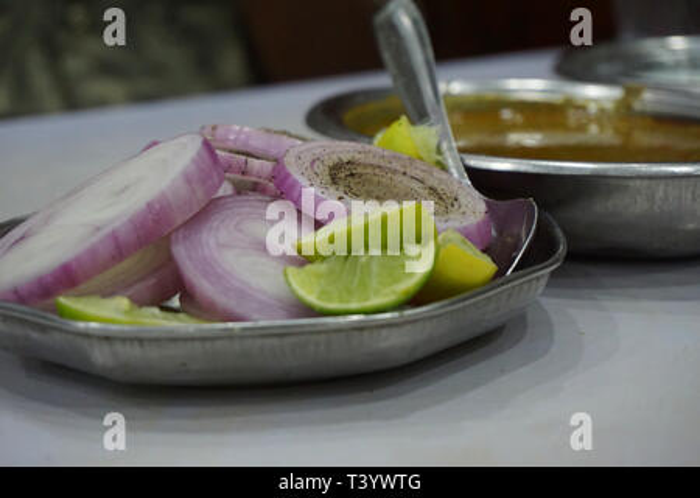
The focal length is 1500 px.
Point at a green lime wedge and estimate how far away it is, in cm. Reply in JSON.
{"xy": [119, 312], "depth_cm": 40.0}
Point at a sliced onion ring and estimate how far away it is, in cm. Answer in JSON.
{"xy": [381, 184], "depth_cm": 46.4}
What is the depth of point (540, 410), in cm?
41.6
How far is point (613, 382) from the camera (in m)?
0.433
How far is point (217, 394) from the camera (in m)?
0.419
